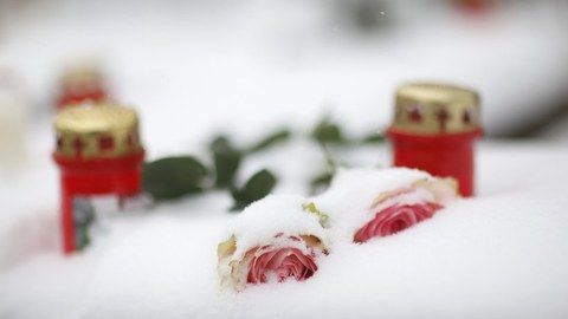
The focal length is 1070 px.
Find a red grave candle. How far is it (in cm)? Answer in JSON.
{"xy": [95, 165], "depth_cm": 75.4}
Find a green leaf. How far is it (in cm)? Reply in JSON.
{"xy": [173, 177], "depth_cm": 82.1}
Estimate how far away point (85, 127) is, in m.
0.750
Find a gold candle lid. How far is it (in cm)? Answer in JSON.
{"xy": [97, 131], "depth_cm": 74.8}
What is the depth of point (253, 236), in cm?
62.7
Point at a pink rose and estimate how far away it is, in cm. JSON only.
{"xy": [276, 260], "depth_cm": 63.6}
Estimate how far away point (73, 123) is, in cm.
75.4
